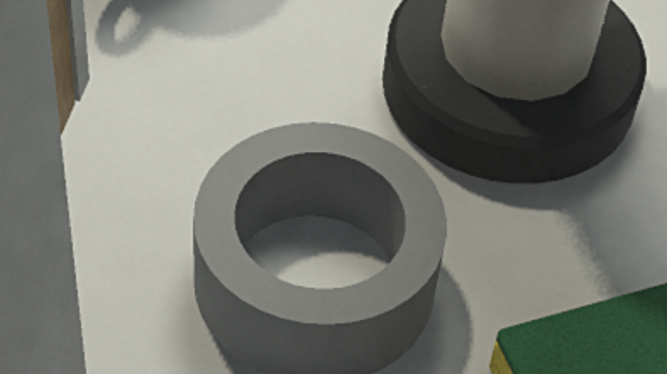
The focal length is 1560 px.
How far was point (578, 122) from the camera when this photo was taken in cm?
75.3

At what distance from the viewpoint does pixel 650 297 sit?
27.51 inches

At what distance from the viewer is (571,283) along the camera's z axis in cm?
73.6

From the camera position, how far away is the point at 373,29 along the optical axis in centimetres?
83.2

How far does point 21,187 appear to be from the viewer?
1.531 feet

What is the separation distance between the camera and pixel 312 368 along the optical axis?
2.238ft

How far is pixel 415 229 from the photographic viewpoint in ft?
2.262
